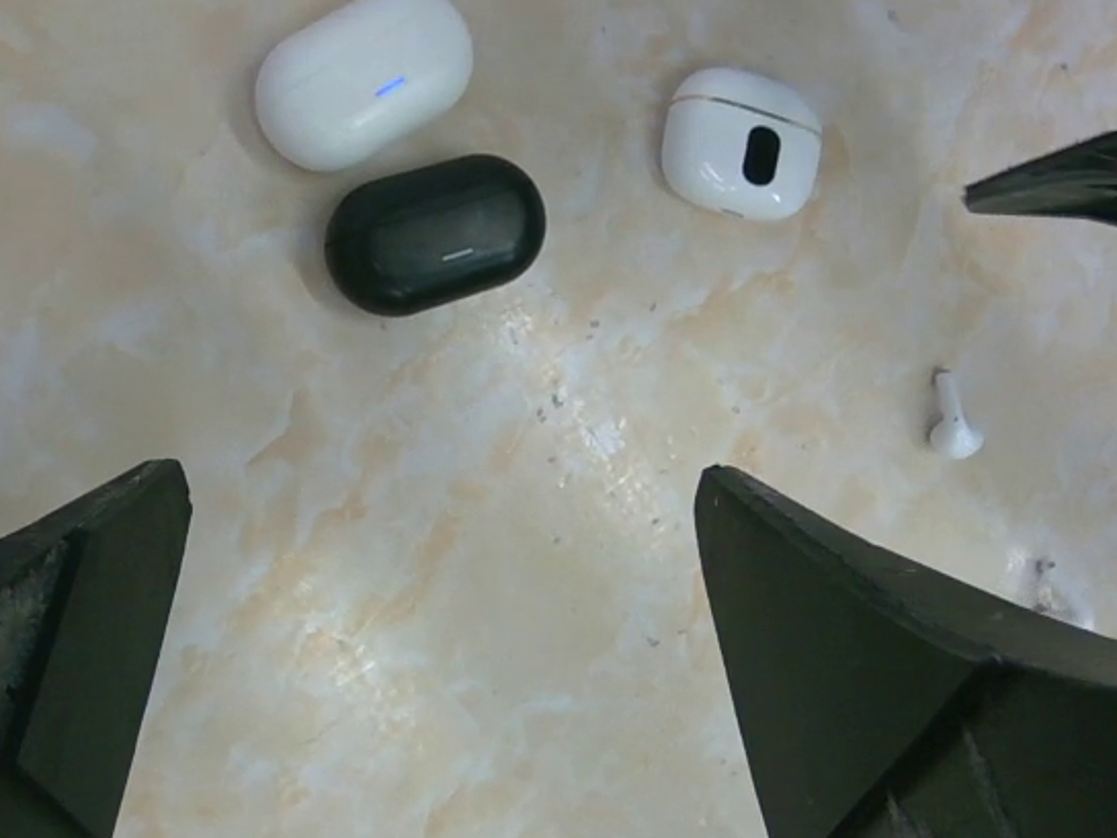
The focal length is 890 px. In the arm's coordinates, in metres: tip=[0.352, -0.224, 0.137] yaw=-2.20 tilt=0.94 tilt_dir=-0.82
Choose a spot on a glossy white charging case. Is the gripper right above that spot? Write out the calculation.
Glossy white charging case: at (367, 72)
Spot straight below the gripper: (331, 456)
Offset right in the image ≈ 0.005 m
Offset up in the image ≈ 0.107 m
Image right, in the arm's axes = (cos(yaw), sin(yaw)) = (cos(-2.20), sin(-2.20)) = (-0.589, -0.808)
Image up, in the arm's axes = (-sin(yaw), cos(yaw)) = (0.808, -0.589)
Move = offset right · image right + offset up · image up = 0.005 · (-0.589, -0.808) + 0.107 · (0.808, -0.589) = (0.084, -0.067) m
Goal = tip + move = (0.352, -0.224) + (0.084, -0.067) = (0.436, -0.291) m
Distance to move = √(0.084² + (-0.067)²) = 0.107 m
Lined up (within 0.02 m)? 0.107 ≥ 0.02, so no
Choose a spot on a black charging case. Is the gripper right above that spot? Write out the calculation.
Black charging case: at (435, 232)
Spot straight below the gripper: (331, 456)
Offset right in the image ≈ 0.025 m
Offset up in the image ≈ 0.064 m
Image right, in the arm's axes = (cos(yaw), sin(yaw)) = (cos(-2.20), sin(-2.20)) = (-0.589, -0.808)
Image up, in the arm's axes = (-sin(yaw), cos(yaw)) = (0.808, -0.589)
Move = offset right · image right + offset up · image up = 0.025 · (-0.589, -0.808) + 0.064 · (0.808, -0.589) = (0.037, -0.058) m
Goal = tip + move = (0.352, -0.224) + (0.037, -0.058) = (0.389, -0.282) m
Distance to move = √(0.037² + (-0.058)²) = 0.069 m
Lined up (within 0.02 m)? 0.069 ≥ 0.02, so no
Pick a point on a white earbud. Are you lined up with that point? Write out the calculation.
White earbud: at (954, 437)
Spot straight below the gripper: (331, 456)
Offset right in the image ≈ 0.225 m
Offset up in the image ≈ 0.005 m
Image right, in the arm's axes = (cos(yaw), sin(yaw)) = (cos(-2.20), sin(-2.20)) = (-0.589, -0.808)
Image up, in the arm's axes = (-sin(yaw), cos(yaw)) = (0.808, -0.589)
Move = offset right · image right + offset up · image up = 0.225 · (-0.589, -0.808) + 0.005 · (0.808, -0.589) = (-0.128, -0.185) m
Goal = tip + move = (0.352, -0.224) + (-0.128, -0.185) = (0.224, -0.409) m
Distance to move = √((-0.128)² + (-0.185)²) = 0.225 m
Lined up (within 0.02 m)? 0.225 ≥ 0.02, so no
